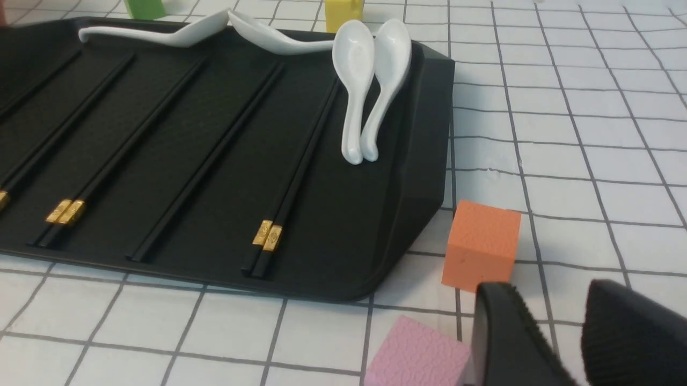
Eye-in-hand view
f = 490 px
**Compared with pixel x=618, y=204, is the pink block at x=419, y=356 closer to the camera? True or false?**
True.

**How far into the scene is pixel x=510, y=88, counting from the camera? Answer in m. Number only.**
0.436

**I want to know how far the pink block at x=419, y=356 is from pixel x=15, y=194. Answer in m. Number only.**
0.313

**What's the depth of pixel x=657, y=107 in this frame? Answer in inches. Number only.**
15.7

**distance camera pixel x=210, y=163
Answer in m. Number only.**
0.371

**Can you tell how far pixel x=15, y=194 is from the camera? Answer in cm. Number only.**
35.5

